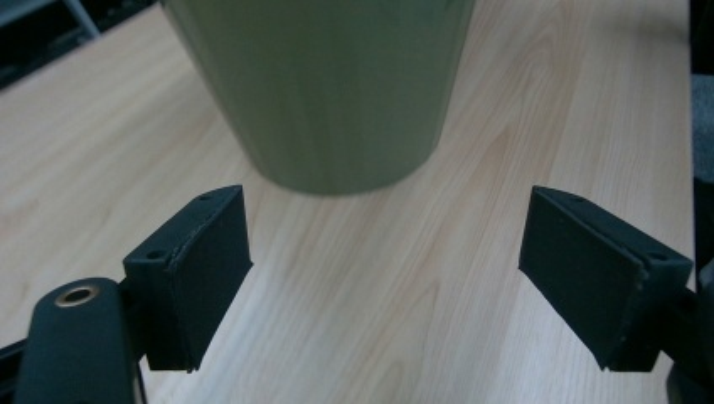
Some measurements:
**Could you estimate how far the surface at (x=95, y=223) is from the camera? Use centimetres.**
25.4

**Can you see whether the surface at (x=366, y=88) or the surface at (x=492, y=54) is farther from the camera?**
surface at (x=492, y=54)

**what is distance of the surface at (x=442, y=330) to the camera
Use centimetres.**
19.2

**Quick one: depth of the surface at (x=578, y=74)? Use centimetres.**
32.1

